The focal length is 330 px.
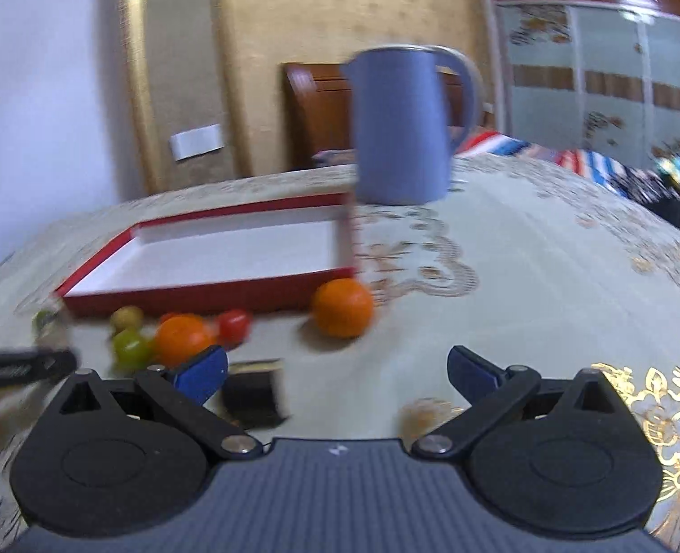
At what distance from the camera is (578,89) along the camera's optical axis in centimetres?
228.4

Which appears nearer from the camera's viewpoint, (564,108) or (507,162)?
(507,162)

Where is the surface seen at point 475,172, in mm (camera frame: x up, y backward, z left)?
(202, -599, -268)

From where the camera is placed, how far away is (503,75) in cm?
283.9

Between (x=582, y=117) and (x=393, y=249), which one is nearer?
(x=393, y=249)

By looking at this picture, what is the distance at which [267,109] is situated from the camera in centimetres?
121.6

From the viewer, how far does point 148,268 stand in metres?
0.365

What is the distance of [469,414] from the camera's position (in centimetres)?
6.6

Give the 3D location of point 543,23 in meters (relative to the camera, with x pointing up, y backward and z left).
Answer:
(2.548, -2.172, -2.088)

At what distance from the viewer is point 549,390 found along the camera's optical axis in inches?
2.94

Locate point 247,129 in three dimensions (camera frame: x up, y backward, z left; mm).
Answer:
(557, -1150, 353)

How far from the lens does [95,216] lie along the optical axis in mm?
683

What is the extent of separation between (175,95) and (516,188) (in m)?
1.060

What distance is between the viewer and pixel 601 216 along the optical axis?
14.46 inches

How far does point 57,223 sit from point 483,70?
10.146ft

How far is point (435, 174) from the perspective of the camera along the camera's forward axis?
457mm

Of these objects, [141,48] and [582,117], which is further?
[582,117]

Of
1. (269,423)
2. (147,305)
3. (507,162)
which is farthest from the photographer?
(507,162)

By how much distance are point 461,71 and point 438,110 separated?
78mm

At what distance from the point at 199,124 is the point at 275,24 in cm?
58.0

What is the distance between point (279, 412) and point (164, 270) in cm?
27.0

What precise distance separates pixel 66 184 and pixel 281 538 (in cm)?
123.2

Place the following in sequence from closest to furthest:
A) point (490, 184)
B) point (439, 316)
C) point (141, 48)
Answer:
point (439, 316) → point (490, 184) → point (141, 48)
